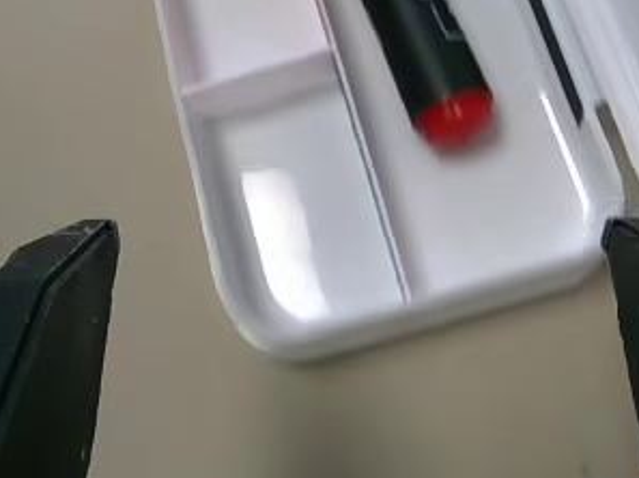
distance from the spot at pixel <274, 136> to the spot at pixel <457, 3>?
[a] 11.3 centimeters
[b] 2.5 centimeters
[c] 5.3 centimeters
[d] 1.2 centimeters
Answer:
[c] 5.3 centimeters
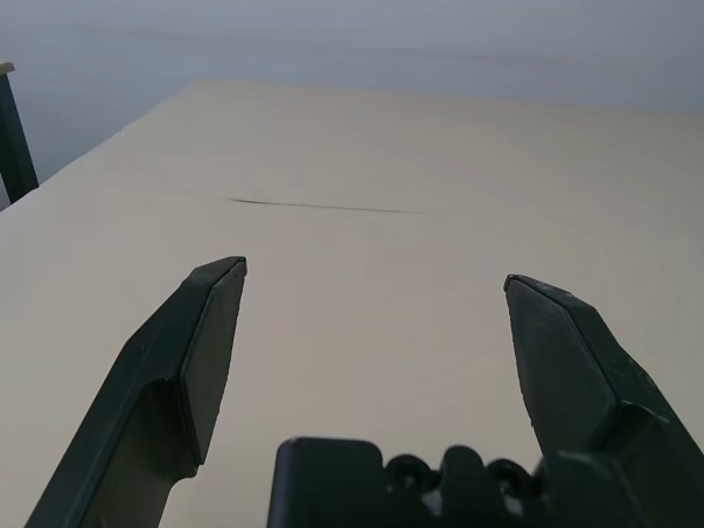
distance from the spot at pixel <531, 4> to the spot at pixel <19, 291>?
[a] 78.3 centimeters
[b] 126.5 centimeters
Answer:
[a] 78.3 centimeters
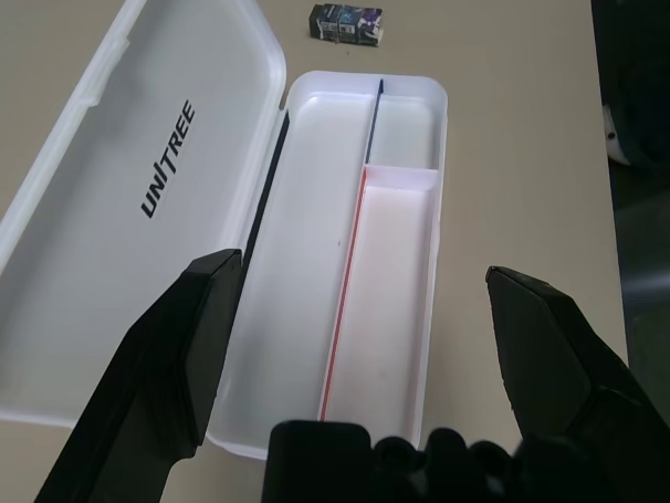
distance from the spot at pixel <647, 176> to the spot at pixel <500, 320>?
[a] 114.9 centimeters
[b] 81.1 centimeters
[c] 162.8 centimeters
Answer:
[a] 114.9 centimeters
